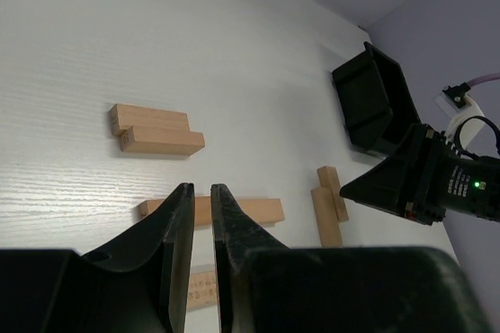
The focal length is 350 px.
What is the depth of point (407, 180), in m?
0.373
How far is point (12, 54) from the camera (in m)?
0.273
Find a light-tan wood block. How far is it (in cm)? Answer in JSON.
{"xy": [326, 173], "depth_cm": 47.5}
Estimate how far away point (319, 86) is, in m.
0.587
